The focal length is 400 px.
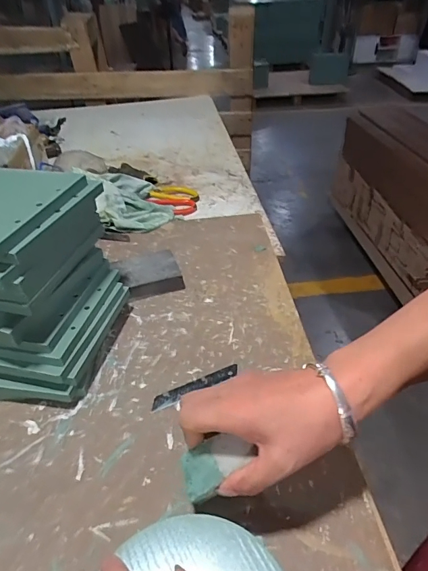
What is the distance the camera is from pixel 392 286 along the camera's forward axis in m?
2.02

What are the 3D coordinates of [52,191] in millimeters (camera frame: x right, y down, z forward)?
(-158, -92, 397)

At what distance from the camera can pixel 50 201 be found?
38.1 cm

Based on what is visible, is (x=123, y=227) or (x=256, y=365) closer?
(x=256, y=365)

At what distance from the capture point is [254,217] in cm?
71.3

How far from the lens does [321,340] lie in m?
1.92

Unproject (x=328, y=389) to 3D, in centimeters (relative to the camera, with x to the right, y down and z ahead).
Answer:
(8.2, 7.5, 28.9)

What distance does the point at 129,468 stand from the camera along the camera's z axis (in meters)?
0.36

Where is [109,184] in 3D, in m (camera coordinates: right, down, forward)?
(-0.197, -0.190, 0.760)

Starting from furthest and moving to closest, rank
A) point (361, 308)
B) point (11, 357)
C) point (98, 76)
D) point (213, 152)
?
point (361, 308) → point (98, 76) → point (213, 152) → point (11, 357)

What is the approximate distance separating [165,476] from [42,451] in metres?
0.12

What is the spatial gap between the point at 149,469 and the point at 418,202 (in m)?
1.55

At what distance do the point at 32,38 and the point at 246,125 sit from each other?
78.7 cm

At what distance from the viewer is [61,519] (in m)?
0.33

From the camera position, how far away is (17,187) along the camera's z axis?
41.3 centimetres

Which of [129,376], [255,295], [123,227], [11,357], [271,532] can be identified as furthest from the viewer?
[123,227]

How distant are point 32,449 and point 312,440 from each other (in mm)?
265

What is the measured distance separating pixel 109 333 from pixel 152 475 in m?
0.20

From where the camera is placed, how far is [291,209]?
2781mm

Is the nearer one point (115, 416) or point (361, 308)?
point (115, 416)

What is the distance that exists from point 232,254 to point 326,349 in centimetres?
137.6

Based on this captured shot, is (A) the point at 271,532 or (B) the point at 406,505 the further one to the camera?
(B) the point at 406,505

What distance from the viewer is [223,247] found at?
0.64 meters
